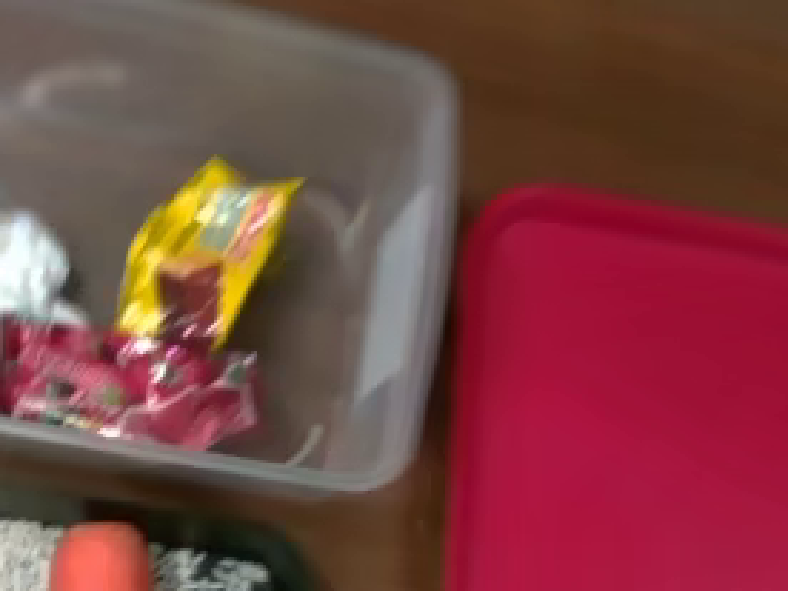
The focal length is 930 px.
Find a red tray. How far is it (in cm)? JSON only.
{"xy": [729, 443], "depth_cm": 46.3}
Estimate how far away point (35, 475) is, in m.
0.38
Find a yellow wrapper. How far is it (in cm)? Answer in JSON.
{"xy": [209, 235], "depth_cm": 40.5}
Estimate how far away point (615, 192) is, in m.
0.51
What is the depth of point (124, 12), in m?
0.37
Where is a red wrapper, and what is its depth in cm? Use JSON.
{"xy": [112, 384], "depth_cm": 38.1}
